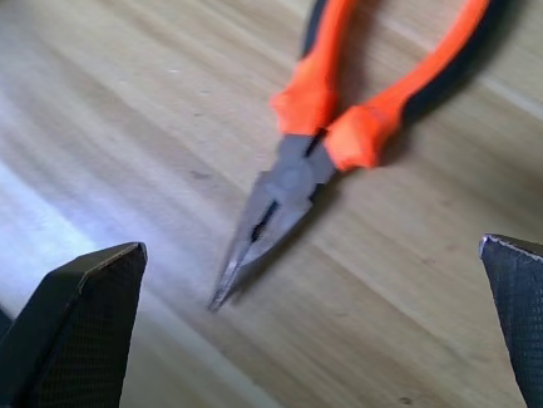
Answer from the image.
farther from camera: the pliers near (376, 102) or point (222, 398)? point (222, 398)
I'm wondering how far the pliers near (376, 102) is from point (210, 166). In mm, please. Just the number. 70
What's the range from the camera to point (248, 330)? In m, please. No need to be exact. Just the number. 0.19
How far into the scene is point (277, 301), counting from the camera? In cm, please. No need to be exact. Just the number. 19
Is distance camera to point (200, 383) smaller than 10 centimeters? No
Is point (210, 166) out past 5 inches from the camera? Yes
